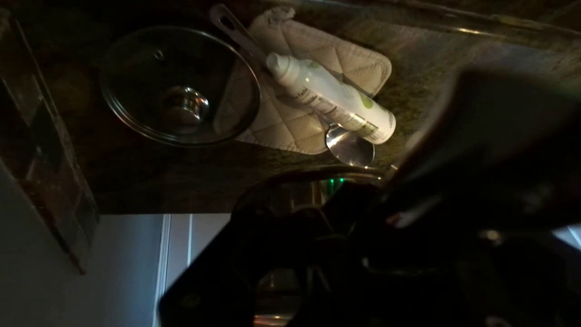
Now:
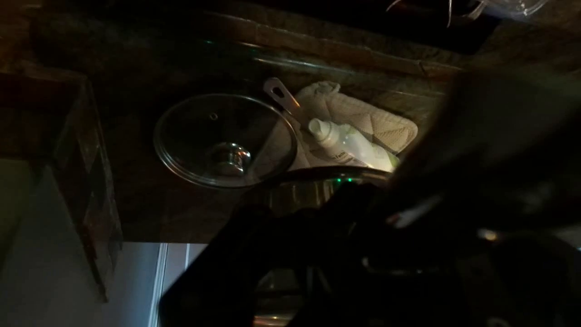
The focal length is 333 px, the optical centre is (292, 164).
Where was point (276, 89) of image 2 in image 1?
[224, 18]
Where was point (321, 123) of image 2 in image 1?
[279, 58]
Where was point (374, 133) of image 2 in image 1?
[343, 72]
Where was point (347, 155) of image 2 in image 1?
[310, 93]
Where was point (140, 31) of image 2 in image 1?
out of view
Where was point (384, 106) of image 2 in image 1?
[351, 39]
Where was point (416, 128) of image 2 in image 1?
[389, 63]
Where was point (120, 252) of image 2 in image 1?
[99, 224]
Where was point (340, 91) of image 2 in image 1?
[296, 17]
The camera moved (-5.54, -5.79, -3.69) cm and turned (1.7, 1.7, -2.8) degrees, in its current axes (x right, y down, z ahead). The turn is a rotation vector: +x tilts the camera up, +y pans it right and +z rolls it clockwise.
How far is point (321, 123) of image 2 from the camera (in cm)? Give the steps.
Same point in image 1: (279, 58)
Lens distortion: small
Corrected for the turn = (279, 58) rotated by (-1.7, -1.7, 2.8) degrees = (274, 68)
Parallax in y = 68 − 123 = -55 px
Pixels from centre = 68 − 164 = -96 px
Depth = (focal length × move down − pixels from centre × move ahead) / parallax = (333 × (-5.79) − (-96) × (-3.69)) / (-55) = (-1928.07 − 354.24) / (-55) = -2282.31 / (-55) = 41.5 cm
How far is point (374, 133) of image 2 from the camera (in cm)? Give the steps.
Same point in image 1: (343, 72)
Lens distortion: small
Corrected for the turn = (343, 72) rotated by (-1.7, -1.7, 2.8) degrees = (337, 85)
Parallax in y = 85 − 133 = -48 px
Pixels from centre = 85 − 164 = -79 px
Depth = (focal length × move down − pixels from centre × move ahead) / parallax = (333 × (-5.79) − (-79) × (-3.69)) / (-48) = (-1928.07 − 291.51) / (-48) = -2219.58 / (-48) = 46.2 cm
